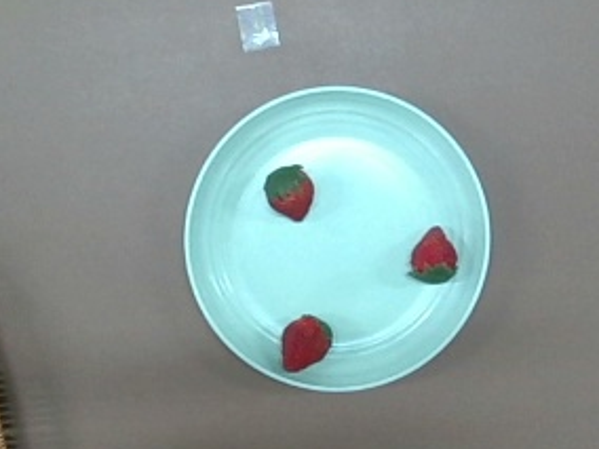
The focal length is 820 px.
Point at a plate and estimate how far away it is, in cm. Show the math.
Pixel: (243, 289)
Endpoints: (184, 240), (490, 240)
Size in pixels = 490 - 184 = 306 px
Physical size ≈ 19.8 cm
Distance from the camera = focal length * physical size / size in pixels = 820 * 19.8 / 306 = 53.1 cm
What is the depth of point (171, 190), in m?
0.549
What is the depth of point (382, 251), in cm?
54.7
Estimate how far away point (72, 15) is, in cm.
53.7
